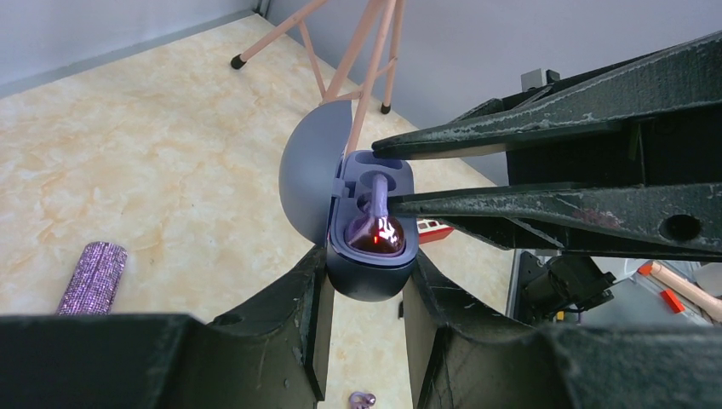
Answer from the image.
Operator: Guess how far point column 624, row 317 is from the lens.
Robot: 71.4 cm.
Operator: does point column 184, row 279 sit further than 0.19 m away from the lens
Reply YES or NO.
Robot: YES
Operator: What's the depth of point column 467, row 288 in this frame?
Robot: Looks like 58.1 cm.
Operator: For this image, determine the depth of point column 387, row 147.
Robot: Close to 11.0 cm.
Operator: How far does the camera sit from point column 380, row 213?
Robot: 10.7 cm, roughly.
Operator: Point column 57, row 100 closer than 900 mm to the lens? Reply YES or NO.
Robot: YES
